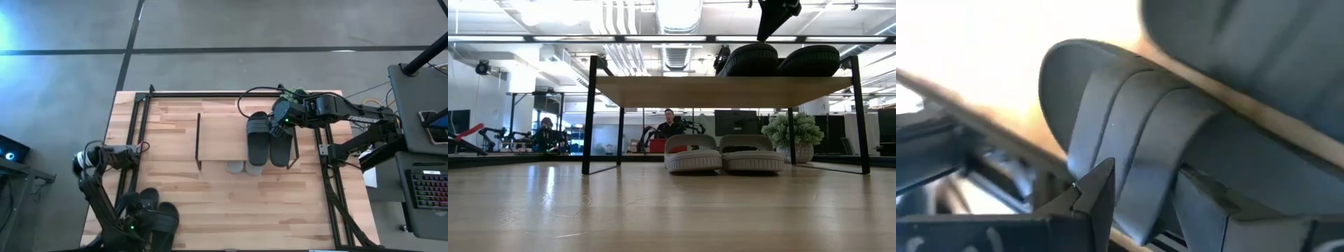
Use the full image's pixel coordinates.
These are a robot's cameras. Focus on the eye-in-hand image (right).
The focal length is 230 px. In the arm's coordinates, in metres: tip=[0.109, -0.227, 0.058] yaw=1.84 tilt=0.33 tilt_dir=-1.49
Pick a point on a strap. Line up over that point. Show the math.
Strap: at (1130, 153)
Where the gripper would land: (1143, 167)
Offset right in the picture ≈ -0.006 m
Offset up in the picture ≈ 0.007 m
Picture right, in the arm's axes = (cos(yaw), sin(yaw)) = (cos(1.84), sin(1.84)) = (-0.266, 0.964)
Picture up, in the arm's axes = (-sin(yaw), cos(yaw)) = (-0.964, -0.266)
Move = offset right × picture right + offset up × picture up = -0.006 × (-0.266, 0.964) + 0.007 × (-0.964, -0.266) = (-0.005, -0.008) m
Goal = tip + move = (0.109, -0.227) + (-0.005, -0.008) = (0.104, -0.235) m
Length of the move = √((-0.005)² + (-0.008)²) = 0.009 m
Lined up to begin with (within 0.02 m)? 0.009 < 0.02, so yes
